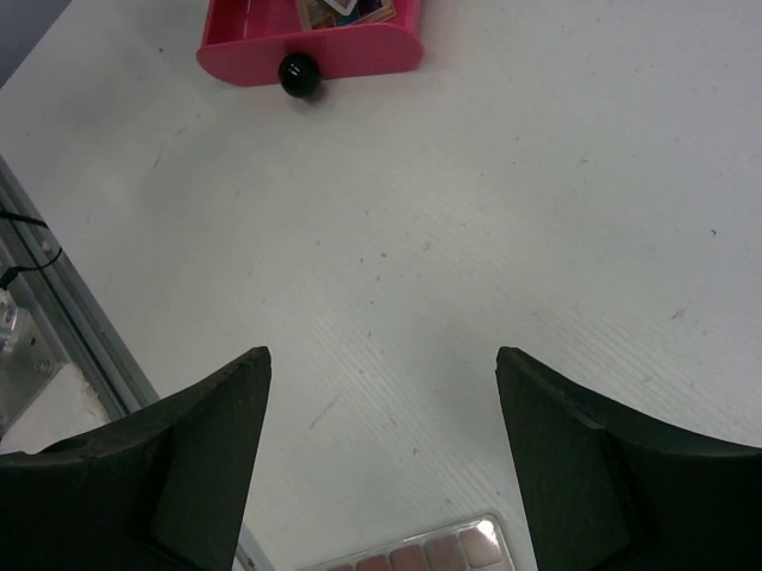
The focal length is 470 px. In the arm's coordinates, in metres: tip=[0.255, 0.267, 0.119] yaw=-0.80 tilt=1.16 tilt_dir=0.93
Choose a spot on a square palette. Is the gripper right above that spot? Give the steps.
Square palette: pixel (472, 546)
Going straight down, the gripper lands at: (460, 390)
Offset right in the image ≈ 0.002 m
Offset up in the image ≈ -0.081 m
Image right, in the arm's axes = (cos(yaw), sin(yaw)) = (cos(-0.80), sin(-0.80)) = (0.697, -0.717)
Image up, in the arm's axes = (-sin(yaw), cos(yaw)) = (0.717, 0.697)
Move = offset right * image right + offset up * image up = 0.002 * (0.697, -0.717) + (-0.081) * (0.717, 0.697) = (-0.057, -0.058) m
Target = tip + move = (0.255, 0.267) + (-0.057, -0.058) = (0.198, 0.209) m
Distance to move = sqrt((-0.057)^2 + (-0.058)^2) = 0.081 m
Lined up (within 0.02 m)? 0.081 >= 0.02, so no
